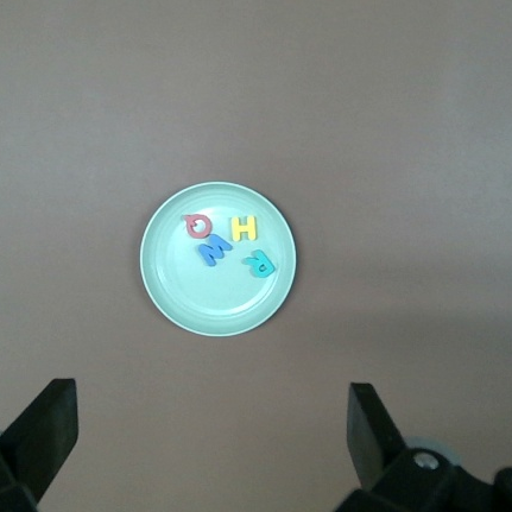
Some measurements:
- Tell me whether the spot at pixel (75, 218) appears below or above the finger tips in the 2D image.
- The spot at pixel (75, 218) appears above the finger tips in the 2D image.
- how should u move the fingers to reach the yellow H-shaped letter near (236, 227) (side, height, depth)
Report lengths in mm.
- The yellow H-shaped letter near (236, 227) is 2 millimeters to the right, 29 millimeters up and 447 millimeters forward.
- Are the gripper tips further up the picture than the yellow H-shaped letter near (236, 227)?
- No.
